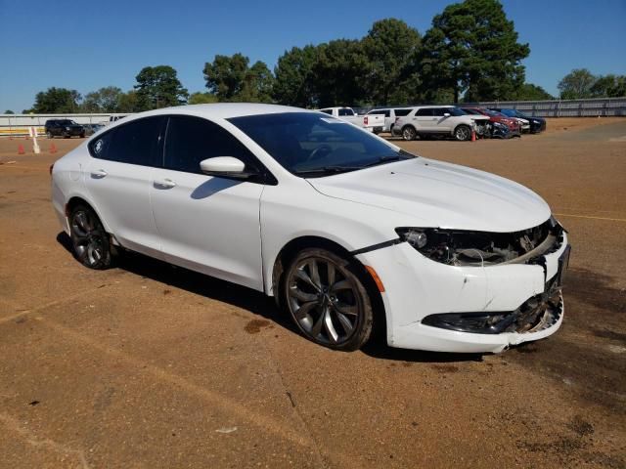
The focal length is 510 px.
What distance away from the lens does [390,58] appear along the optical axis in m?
68.5

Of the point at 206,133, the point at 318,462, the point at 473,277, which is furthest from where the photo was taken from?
the point at 206,133

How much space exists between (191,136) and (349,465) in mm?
2853

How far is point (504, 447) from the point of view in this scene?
7.99 feet

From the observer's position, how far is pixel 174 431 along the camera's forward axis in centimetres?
261

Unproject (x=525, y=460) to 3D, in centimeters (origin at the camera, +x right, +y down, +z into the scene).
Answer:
(97, 104, 234)

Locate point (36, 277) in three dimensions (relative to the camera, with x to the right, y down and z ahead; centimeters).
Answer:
(-275, 42, 511)

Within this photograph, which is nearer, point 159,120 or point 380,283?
point 380,283

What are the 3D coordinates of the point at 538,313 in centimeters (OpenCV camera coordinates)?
(142, 50, 324)

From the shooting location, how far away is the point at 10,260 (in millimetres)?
5684

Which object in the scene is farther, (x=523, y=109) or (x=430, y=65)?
(x=430, y=65)

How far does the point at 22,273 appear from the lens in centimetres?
523

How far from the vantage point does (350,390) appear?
293 centimetres

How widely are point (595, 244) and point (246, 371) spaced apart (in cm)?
442

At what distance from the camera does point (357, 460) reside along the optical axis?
2.37 m

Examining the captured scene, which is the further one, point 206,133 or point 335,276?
point 206,133

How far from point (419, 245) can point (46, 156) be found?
2114cm

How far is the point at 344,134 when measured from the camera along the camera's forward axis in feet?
14.5

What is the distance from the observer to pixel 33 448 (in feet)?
8.23

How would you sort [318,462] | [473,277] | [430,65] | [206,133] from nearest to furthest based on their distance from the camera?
1. [318,462]
2. [473,277]
3. [206,133]
4. [430,65]

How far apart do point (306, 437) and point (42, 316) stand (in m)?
2.67

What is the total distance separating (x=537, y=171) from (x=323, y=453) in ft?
35.1

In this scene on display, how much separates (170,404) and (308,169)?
1.77 metres
